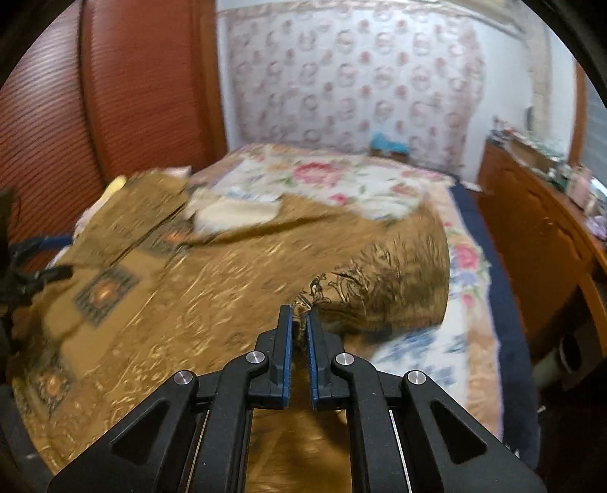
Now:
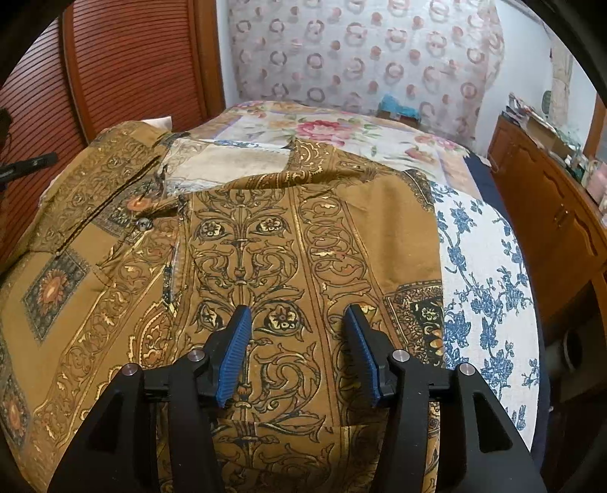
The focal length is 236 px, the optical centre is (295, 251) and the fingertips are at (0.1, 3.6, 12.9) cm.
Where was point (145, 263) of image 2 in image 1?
[187, 274]
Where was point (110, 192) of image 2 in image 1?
[148, 227]
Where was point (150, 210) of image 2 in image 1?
[187, 242]
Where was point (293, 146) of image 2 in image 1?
[280, 201]
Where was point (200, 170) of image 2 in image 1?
[217, 216]
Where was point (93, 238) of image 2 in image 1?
[140, 259]
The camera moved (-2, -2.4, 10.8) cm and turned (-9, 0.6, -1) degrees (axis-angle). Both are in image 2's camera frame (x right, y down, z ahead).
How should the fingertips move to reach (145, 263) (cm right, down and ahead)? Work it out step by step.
Same point in image 1: (187, 274)
Lens distortion: too large to triangulate
Depth ≈ 14.8 cm
Right of the camera ≈ -11.0 cm
Down from the camera ≈ 0.9 cm
Offset = (right, down, depth) - fingertips = (-11.0, 0.9, 14.8) - (0.1, 3.6, 12.9) = (-11.1, -2.7, 1.9) cm
Would the fingertips close on that exact spot? no
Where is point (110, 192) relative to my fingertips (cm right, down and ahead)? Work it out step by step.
Same point in image 1: (148, 227)
Lens distortion: too large to triangulate
Depth ≈ 21.1 cm
Right of the camera ≈ -22.3 cm
Down from the camera ≈ -7.0 cm
Offset = (right, down, depth) - fingertips = (-22.3, -7.0, 21.1) - (0.1, 3.6, 12.9) = (-22.4, -10.6, 8.2) cm
Would the fingertips close on that exact spot? no
